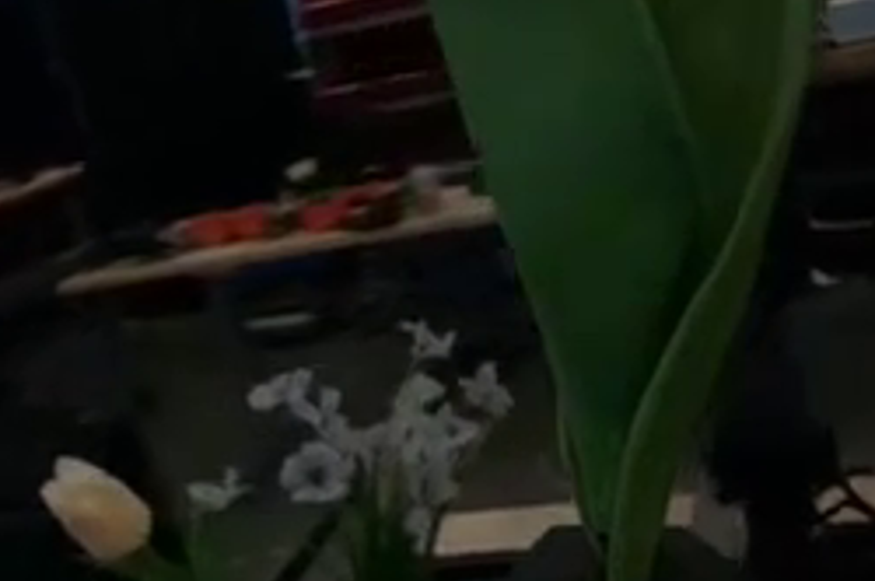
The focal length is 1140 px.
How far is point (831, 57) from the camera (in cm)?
263.0
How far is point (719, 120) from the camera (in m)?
0.104
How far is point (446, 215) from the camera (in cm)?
306.2
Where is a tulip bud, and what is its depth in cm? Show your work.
Pixel: (99, 509)
Endpoints: (57, 470), (134, 547)
Apparent size = √((134 - 57)² + (547 - 470)²) = 109 px
Actual size ≈ 5.2 cm
Depth = focal length · actual size / apparent size = 1140 · 5.2 / 109 = 54.4 cm
